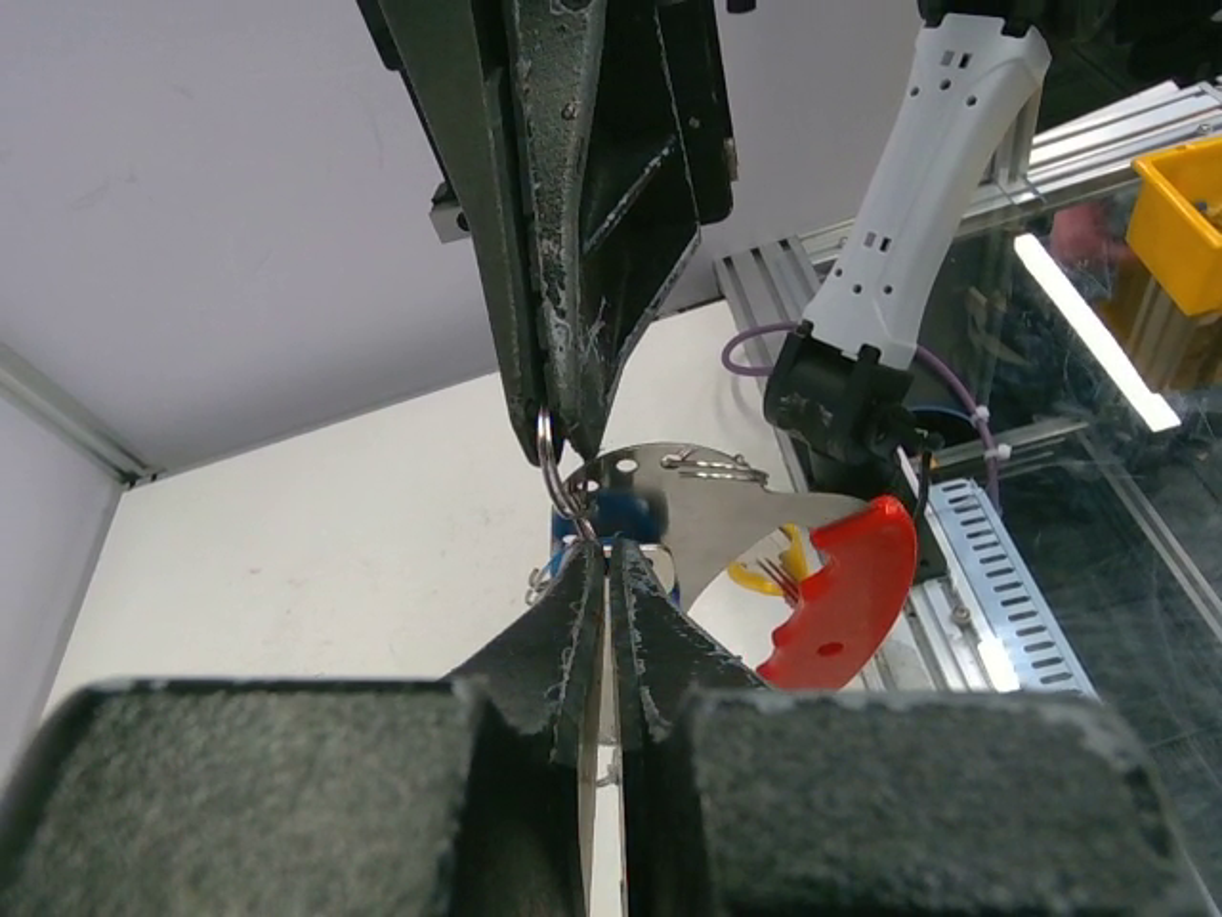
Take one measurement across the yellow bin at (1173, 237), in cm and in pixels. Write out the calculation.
Real span ≈ 11.6 cm
Edges: (1174, 149), (1174, 298)
Span in pixels = 298 - 149 = 149 px
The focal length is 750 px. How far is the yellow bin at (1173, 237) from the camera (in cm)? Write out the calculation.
Depth = focal length · real span / span in pixels = 750 · 11.6 / 149 = 58.4 cm
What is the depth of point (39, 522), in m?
0.762
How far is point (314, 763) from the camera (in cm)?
3.2
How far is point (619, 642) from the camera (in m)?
0.093
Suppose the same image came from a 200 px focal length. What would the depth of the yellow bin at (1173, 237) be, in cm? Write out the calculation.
Depth = focal length · real span / span in pixels = 200 · 11.6 / 149 = 15.6 cm
